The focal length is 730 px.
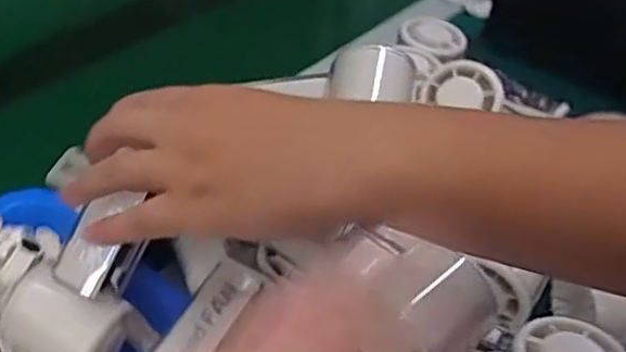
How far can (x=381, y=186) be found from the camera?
313 millimetres

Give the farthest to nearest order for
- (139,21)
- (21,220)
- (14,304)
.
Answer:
1. (139,21)
2. (21,220)
3. (14,304)

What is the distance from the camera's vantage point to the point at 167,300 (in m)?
0.459

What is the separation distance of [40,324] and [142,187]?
11.3 centimetres

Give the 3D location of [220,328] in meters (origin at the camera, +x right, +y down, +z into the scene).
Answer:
(-0.052, 0.084, 0.404)

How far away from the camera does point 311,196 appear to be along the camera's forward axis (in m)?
0.319

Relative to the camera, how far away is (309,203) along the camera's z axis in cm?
32.1

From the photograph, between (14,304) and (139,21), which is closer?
(14,304)

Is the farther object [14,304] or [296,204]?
[14,304]

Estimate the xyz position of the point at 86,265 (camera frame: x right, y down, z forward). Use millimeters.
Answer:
(-126, 50, 394)

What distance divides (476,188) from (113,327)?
0.688 ft

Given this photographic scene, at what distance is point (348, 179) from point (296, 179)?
0.021m

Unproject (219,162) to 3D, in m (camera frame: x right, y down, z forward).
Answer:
(-0.042, -0.006, 0.322)

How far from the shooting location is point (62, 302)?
1.275 feet

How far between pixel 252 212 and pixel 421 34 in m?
0.397

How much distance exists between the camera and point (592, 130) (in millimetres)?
324

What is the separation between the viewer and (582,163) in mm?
310

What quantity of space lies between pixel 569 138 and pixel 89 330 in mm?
252

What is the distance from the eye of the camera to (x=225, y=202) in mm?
327

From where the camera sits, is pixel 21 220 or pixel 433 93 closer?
pixel 21 220

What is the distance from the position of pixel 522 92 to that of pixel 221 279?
14.12 inches

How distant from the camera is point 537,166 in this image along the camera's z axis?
1.011ft

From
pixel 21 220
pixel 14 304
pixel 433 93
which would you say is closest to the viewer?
pixel 14 304
